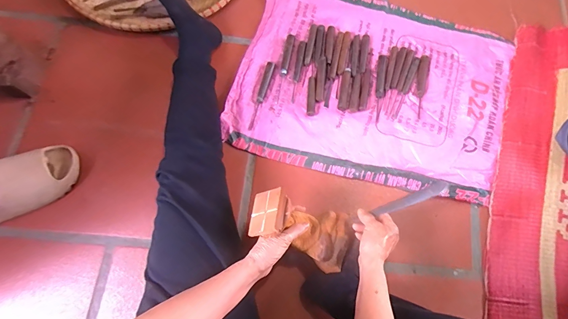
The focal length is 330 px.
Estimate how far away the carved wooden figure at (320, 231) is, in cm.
61.2
